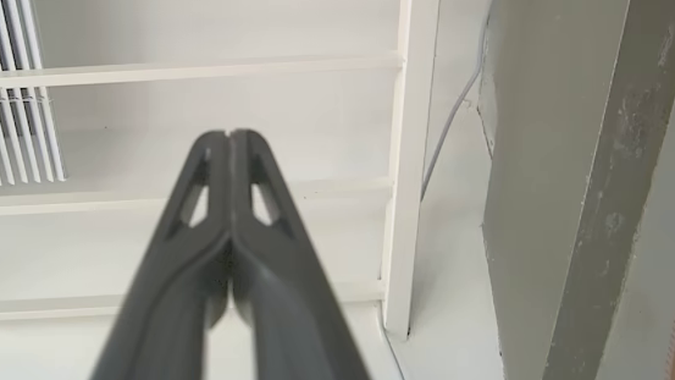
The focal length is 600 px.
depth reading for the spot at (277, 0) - 37.9 in
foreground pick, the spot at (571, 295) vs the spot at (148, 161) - The spot at (571, 295)
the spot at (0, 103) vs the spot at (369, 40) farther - The spot at (369, 40)
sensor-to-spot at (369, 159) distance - 44.6 in
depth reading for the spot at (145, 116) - 39.9 in
